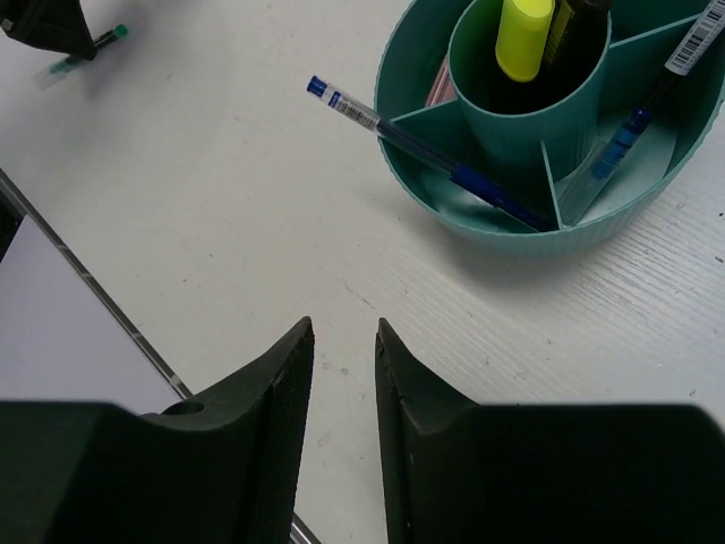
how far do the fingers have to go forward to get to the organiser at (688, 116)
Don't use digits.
eleven centimetres
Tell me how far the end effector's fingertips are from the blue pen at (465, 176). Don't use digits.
twelve centimetres
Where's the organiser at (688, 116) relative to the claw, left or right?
right
